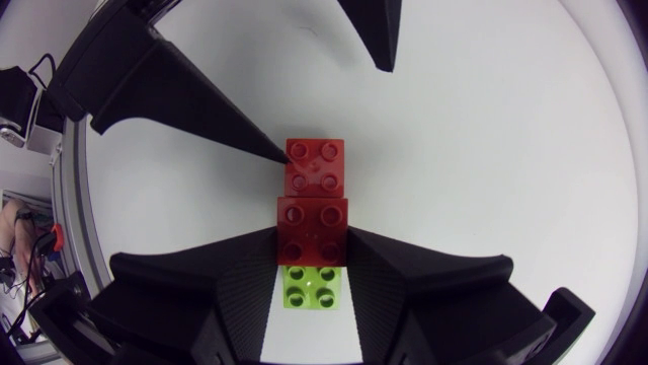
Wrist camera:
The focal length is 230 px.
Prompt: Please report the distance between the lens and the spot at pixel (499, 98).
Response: about 14.0 centimeters

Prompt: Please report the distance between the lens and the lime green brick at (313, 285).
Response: about 11.3 centimeters

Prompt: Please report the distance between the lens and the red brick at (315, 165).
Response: about 11.9 centimeters

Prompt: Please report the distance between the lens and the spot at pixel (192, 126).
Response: about 6.3 centimeters

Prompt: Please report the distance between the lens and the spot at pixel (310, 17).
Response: about 17.0 centimeters

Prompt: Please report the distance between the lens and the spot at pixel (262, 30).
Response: about 17.4 centimeters

